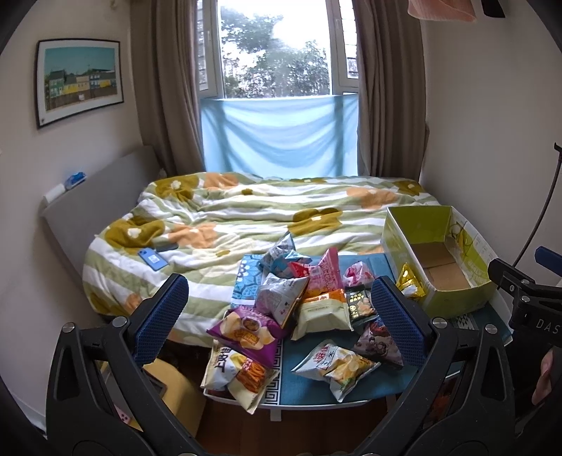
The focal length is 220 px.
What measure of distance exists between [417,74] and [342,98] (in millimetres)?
626

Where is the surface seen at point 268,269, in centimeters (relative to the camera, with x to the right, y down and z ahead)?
(-3.2, 14.3, 54.7)

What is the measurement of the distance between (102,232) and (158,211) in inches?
13.22

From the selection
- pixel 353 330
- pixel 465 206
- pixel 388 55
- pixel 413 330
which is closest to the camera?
pixel 413 330

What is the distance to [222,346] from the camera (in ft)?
1.04

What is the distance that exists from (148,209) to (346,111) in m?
1.48

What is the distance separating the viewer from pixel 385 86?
1.18 meters

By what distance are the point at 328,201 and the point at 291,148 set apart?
67.5 cm

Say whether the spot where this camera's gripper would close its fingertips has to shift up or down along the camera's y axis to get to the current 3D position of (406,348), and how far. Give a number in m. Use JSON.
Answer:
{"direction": "down", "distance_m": 0.023}

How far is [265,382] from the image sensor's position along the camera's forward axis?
0.27 meters

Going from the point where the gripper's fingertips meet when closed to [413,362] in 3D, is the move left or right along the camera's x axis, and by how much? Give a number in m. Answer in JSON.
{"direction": "right", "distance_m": 0.054}

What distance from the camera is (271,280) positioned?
1.461 feet

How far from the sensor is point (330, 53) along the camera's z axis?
123.9cm

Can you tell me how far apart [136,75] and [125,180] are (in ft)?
2.71

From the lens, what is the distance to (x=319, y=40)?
46.95 inches

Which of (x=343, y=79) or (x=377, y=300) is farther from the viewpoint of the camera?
(x=343, y=79)

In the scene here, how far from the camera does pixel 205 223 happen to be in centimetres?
108.5

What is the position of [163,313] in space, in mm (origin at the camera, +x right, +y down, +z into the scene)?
(-55, 46, 83)

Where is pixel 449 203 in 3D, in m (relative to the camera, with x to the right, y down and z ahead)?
(1.084, -0.068, 1.085)

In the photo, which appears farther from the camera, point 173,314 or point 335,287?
point 335,287

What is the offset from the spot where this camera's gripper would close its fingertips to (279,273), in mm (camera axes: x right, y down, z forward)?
(-2, 100, 352)

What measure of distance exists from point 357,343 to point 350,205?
85.4 centimetres

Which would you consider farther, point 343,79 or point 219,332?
point 343,79

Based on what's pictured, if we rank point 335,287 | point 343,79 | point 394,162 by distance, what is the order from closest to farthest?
point 335,287 < point 343,79 < point 394,162

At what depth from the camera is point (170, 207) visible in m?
1.10

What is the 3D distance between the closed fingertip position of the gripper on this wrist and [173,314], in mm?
69

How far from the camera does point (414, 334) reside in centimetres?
6.5
